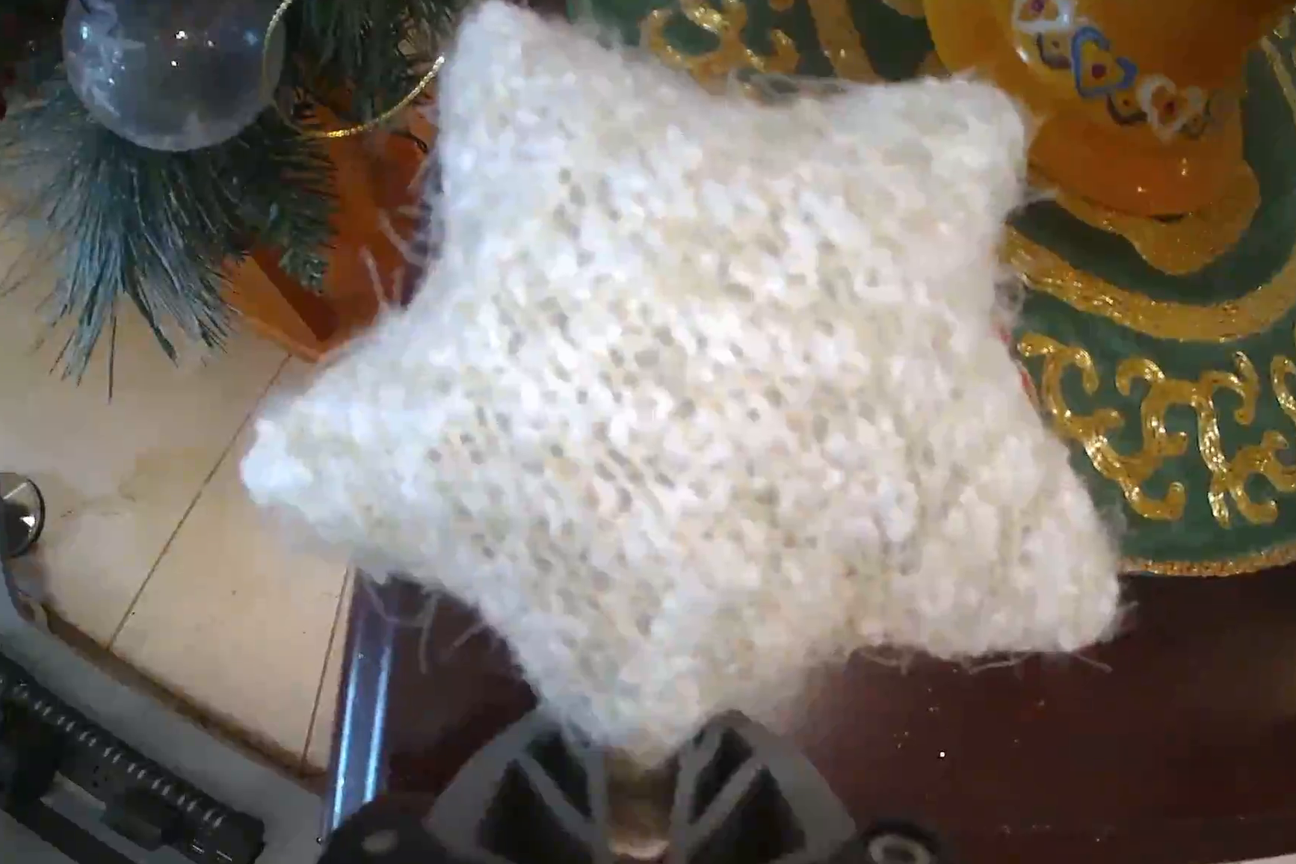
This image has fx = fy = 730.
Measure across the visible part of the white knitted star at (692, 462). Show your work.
Physical size ≈ 8.3 cm
Opposite edges: (642, 758), (754, 96)
Apparent size = √((754 - 642)² + (758 - 96)²) = 671 px
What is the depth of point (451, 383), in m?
0.08
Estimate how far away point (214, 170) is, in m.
0.28
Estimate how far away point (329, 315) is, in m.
0.61
